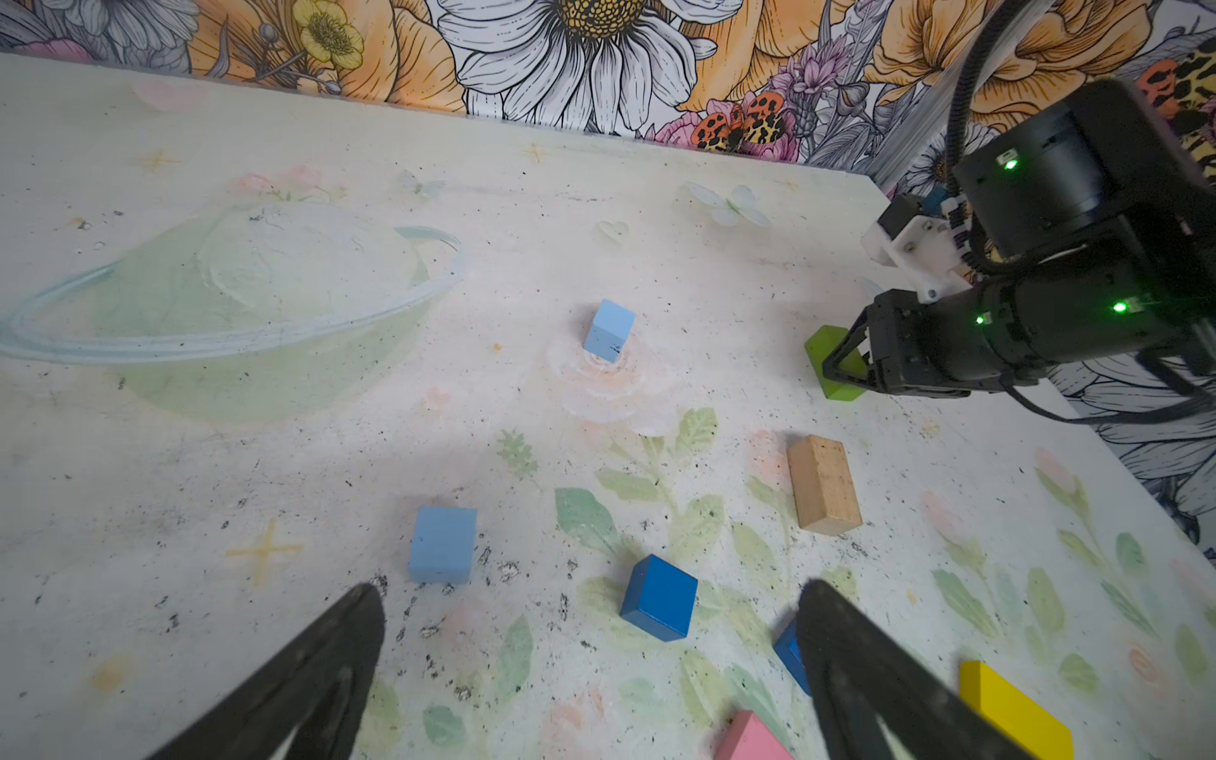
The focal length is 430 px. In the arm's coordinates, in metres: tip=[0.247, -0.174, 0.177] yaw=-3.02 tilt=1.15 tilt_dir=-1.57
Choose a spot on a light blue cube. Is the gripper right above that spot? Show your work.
Light blue cube: at (614, 318)
Going straight down, the gripper lands at: (504, 678)
Error right in the image ≈ 0.057 m
Error up in the image ≈ 0.218 m
Image right, in the arm's axes = (cos(yaw), sin(yaw)) = (cos(-3.02), sin(-3.02)) = (-0.993, -0.121)
Image up, in the arm's axes = (-sin(yaw), cos(yaw)) = (0.121, -0.993)
Move = error right × image right + error up × image up = 0.057 × (-0.993, -0.121) + 0.218 × (0.121, -0.993) = (-0.030, -0.223) m
Target = tip + move = (0.247, -0.174) + (-0.030, -0.223) = (0.217, -0.397) m
Distance to move = √((-0.030)² + (-0.223)²) = 0.225 m
Lined up (within 0.02 m)? 0.225 ≥ 0.02, so no
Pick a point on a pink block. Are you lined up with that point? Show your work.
Pink block: at (749, 732)
Going straight down, the gripper lands at: (504, 678)
Error right in the image ≈ 0.128 m
Error up in the image ≈ -0.022 m
Image right, in the arm's axes = (cos(yaw), sin(yaw)) = (cos(-3.02), sin(-3.02)) = (-0.993, -0.121)
Image up, in the arm's axes = (-sin(yaw), cos(yaw)) = (0.121, -0.993)
Move = error right × image right + error up × image up = 0.128 × (-0.993, -0.121) + (-0.022) × (0.121, -0.993) = (-0.130, 0.006) m
Target = tip + move = (0.247, -0.174) + (-0.130, 0.006) = (0.117, -0.168) m
Distance to move = √((-0.130)² + 0.006²) = 0.130 m
Lined up (within 0.02 m)? 0.130 ≥ 0.02, so no
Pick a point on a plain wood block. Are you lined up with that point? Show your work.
Plain wood block: at (825, 497)
Going straight down, the gripper lands at: (504, 678)
Error right in the image ≈ 0.208 m
Error up in the image ≈ 0.097 m
Image right, in the arm's axes = (cos(yaw), sin(yaw)) = (cos(-3.02), sin(-3.02)) = (-0.993, -0.121)
Image up, in the arm's axes = (-sin(yaw), cos(yaw)) = (0.121, -0.993)
Move = error right × image right + error up × image up = 0.208 × (-0.993, -0.121) + 0.097 × (0.121, -0.993) = (-0.195, -0.121) m
Target = tip + move = (0.247, -0.174) + (-0.195, -0.121) = (0.052, -0.295) m
Distance to move = √((-0.195)² + (-0.121)²) = 0.229 m
Lined up (within 0.02 m)? 0.229 ≥ 0.02, so no
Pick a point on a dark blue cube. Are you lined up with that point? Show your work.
Dark blue cube: at (660, 595)
Going straight down, the gripper lands at: (504, 678)
Error right in the image ≈ 0.078 m
Error up in the image ≈ 0.034 m
Image right, in the arm's axes = (cos(yaw), sin(yaw)) = (cos(-3.02), sin(-3.02)) = (-0.993, -0.121)
Image up, in the arm's axes = (-sin(yaw), cos(yaw)) = (0.121, -0.993)
Move = error right × image right + error up × image up = 0.078 × (-0.993, -0.121) + 0.034 × (0.121, -0.993) = (-0.073, -0.043) m
Target = tip + move = (0.247, -0.174) + (-0.073, -0.043) = (0.174, -0.217) m
Distance to move = √((-0.073)² + (-0.043)²) = 0.085 m
Lined up (within 0.02 m)? 0.085 ≥ 0.02, so no
